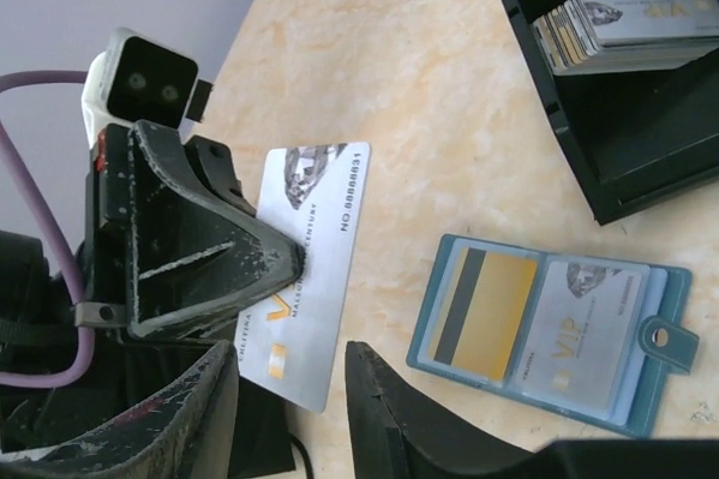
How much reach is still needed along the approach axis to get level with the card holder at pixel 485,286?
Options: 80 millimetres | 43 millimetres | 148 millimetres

148 millimetres

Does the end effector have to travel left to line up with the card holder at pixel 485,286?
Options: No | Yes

No

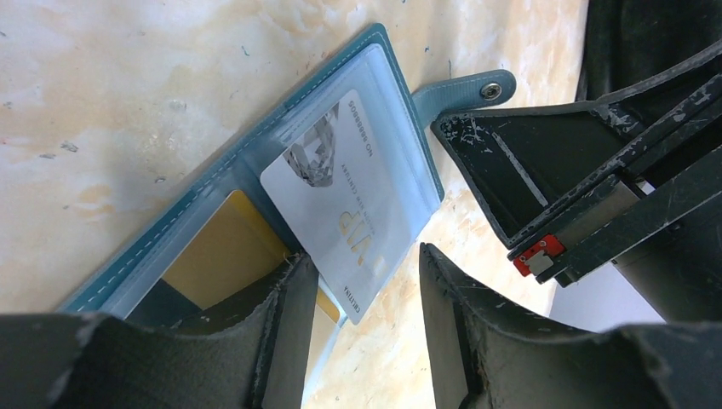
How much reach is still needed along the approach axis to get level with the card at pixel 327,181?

14 millimetres.

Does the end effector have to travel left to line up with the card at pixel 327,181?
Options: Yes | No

Yes

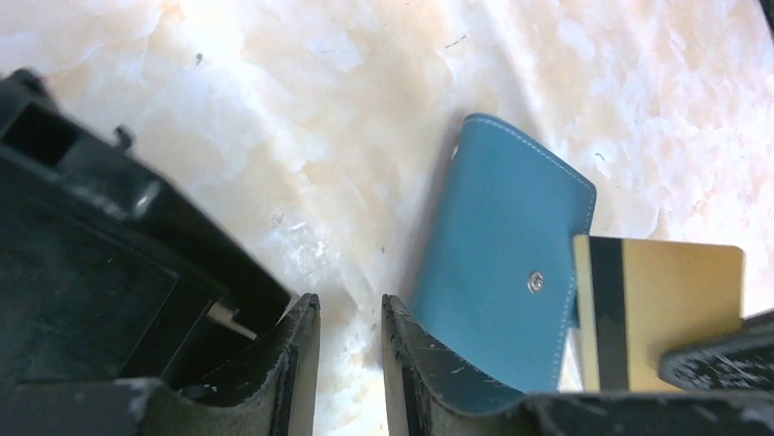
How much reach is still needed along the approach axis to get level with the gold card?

14 millimetres.

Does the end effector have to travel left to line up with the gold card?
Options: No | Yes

No

